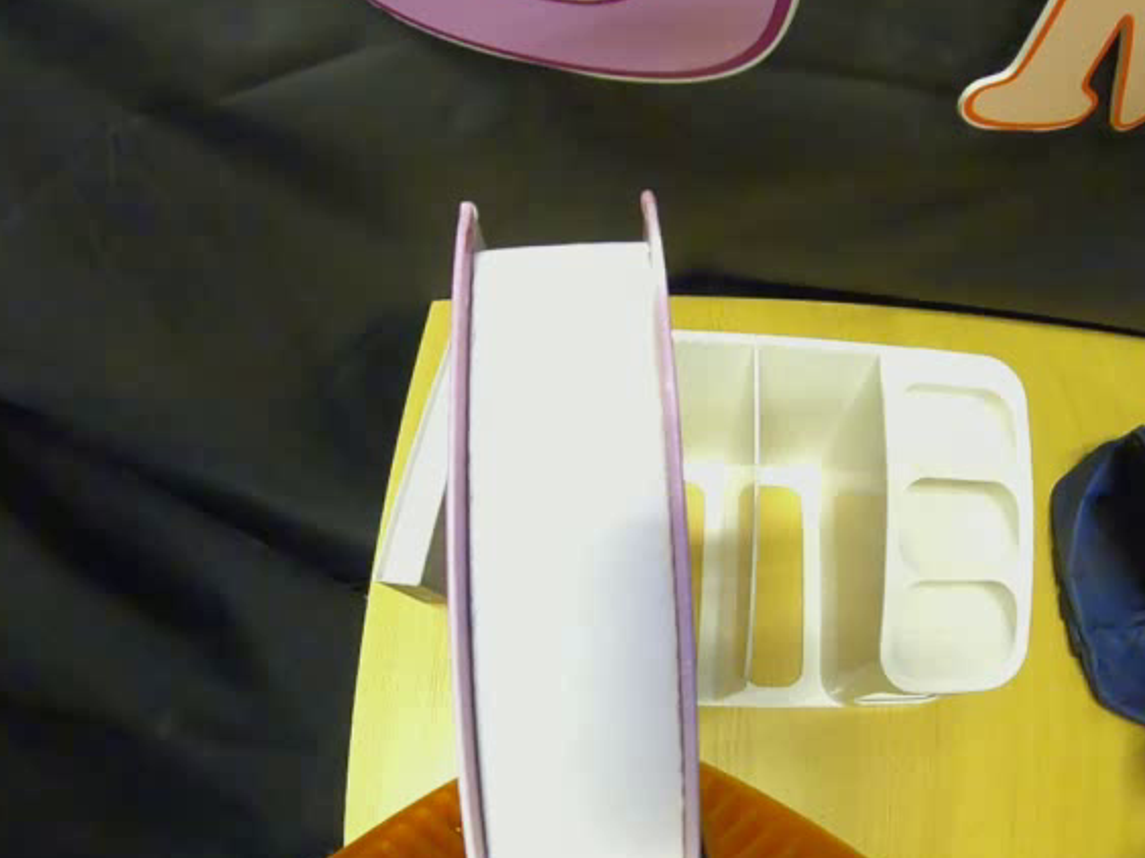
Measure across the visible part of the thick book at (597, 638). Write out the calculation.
True span ≈ 4.0 cm
Endpoints: (451, 648), (695, 633)
Span in the image = √((695 - 451)² + (648 - 633)²) = 244 px
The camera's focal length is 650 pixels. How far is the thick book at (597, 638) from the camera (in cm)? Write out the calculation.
Depth = focal length × true span / span in the image = 650 × 4.0 / 244 = 10.7 cm
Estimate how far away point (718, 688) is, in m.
0.478
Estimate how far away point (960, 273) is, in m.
0.520
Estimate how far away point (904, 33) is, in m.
0.242
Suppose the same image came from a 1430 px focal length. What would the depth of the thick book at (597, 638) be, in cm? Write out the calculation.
Depth = focal length × true span / span in the image = 1430 × 4.0 / 244 = 23.4 cm
